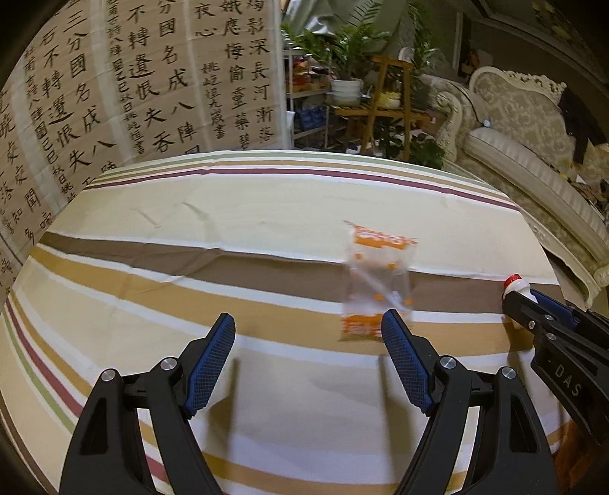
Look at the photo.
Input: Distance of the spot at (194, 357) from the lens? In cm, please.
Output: Maybe 7.6 centimeters.
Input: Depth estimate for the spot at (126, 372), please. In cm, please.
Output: Approximately 10.4 centimeters.
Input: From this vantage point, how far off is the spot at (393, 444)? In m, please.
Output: Roughly 0.084 meters from the viewpoint.
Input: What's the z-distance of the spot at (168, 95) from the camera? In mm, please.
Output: The spot at (168, 95) sits about 511 millimeters away.
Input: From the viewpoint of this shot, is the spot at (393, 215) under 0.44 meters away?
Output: Yes.
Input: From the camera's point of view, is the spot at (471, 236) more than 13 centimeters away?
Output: Yes.
